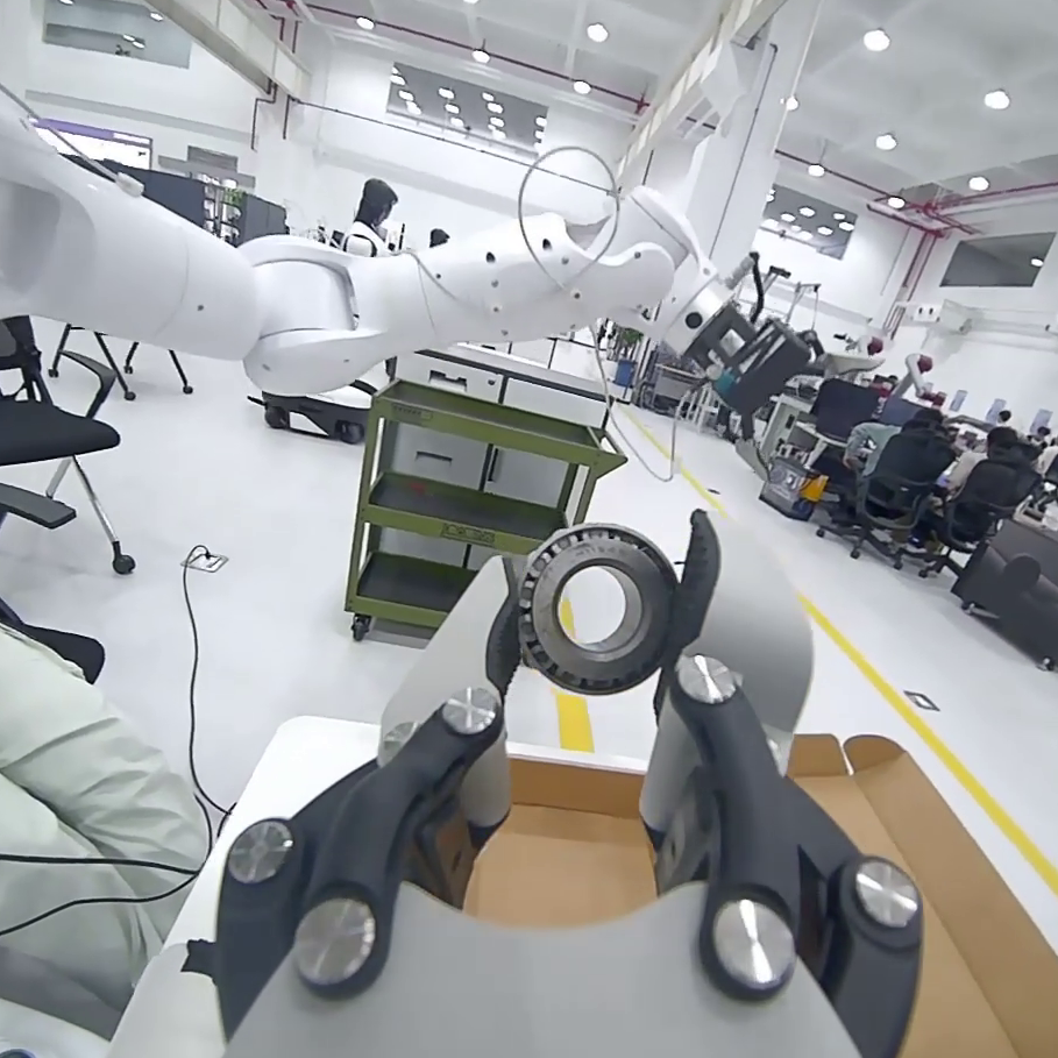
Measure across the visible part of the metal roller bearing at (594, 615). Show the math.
Physical span ≈ 3.8 cm
Opposite edges: (584, 693), (607, 525)
Span in the image = sqrt((607 - 584)^2 + (693 - 525)^2) = 170 px
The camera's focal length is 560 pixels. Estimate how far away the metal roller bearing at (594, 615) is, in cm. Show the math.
Distance from the camera = focal length * physical span / span in the image = 560 * 3.8 / 170 = 12.5 cm
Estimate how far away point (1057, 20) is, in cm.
288.3
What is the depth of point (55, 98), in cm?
487.5
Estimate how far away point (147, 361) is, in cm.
371.1
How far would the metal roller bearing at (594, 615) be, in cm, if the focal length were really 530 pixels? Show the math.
Distance from the camera = focal length * physical span / span in the image = 530 * 3.8 / 170 = 11.8 cm
